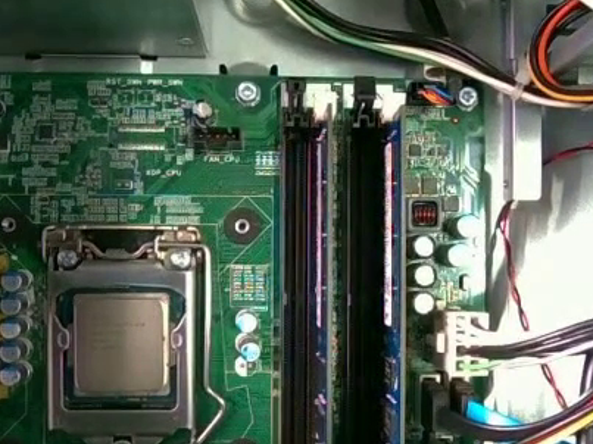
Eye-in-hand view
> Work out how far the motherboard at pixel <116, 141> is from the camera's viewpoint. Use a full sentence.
The camera is separated from the motherboard at pixel <116, 141> by 19cm.
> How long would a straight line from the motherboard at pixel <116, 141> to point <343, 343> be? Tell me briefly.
Straight-line distance, the motherboard at pixel <116, 141> to point <343, 343>: 10cm.
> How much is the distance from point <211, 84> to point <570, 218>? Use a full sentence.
Going straight from point <211, 84> to point <570, 218> covers 14cm.
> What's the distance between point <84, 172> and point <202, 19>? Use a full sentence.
Measured in 3D, the distance from point <84, 172> to point <202, 19> is 6cm.
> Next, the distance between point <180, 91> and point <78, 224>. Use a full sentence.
The distance separating point <180, 91> and point <78, 224> is roughly 5cm.
